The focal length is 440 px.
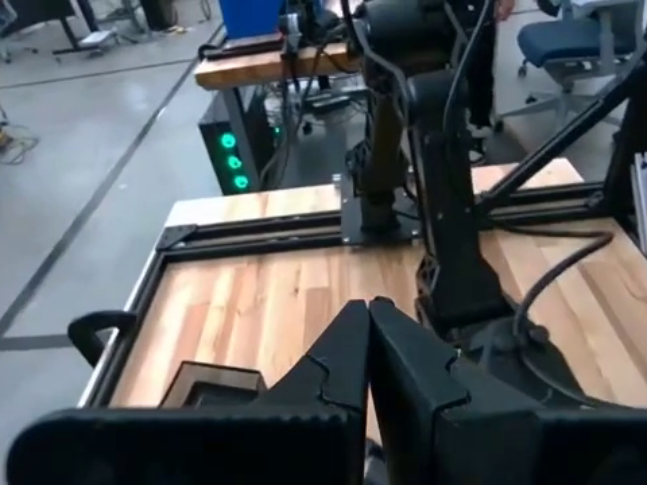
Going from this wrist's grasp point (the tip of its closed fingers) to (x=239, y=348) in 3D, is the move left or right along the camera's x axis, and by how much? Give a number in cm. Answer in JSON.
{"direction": "left", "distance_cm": 12.5}

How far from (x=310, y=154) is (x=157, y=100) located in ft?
6.693

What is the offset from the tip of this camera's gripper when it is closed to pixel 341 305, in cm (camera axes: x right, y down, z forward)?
(1.3, 6.9, 50.8)

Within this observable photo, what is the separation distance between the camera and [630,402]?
448mm

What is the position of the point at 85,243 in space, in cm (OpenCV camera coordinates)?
(-128.1, 0.4, 237.5)

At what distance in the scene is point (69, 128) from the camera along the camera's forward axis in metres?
3.639

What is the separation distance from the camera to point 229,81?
1575 millimetres

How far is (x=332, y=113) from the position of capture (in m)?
2.684

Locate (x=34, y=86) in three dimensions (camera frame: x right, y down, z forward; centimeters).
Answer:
(-302.9, -163.2, 462.6)

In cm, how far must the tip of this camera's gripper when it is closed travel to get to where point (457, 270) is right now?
27.8

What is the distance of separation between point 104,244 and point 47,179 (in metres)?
1.081

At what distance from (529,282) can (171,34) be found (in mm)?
5855

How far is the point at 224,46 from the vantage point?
1715 millimetres

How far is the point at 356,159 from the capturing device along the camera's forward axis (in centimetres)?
62.6

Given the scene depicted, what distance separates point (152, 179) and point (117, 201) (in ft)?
0.842

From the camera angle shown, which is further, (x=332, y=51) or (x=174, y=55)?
(x=174, y=55)

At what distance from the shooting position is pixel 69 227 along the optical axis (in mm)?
2523

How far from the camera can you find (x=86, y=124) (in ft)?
12.008

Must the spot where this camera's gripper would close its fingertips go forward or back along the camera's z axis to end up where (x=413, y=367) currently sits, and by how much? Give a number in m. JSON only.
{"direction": "back", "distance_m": 0.040}

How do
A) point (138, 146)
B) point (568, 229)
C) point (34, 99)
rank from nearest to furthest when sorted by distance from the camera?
point (568, 229)
point (138, 146)
point (34, 99)

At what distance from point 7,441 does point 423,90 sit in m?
1.823

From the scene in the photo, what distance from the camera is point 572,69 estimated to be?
2126 millimetres

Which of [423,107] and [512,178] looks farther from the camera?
[512,178]

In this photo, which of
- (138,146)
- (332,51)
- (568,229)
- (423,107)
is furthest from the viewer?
(138,146)

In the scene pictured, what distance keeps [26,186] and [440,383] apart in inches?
141.04

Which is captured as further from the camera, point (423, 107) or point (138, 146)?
point (138, 146)

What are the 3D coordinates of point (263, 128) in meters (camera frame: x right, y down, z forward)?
(-0.288, -0.549, 2.121)
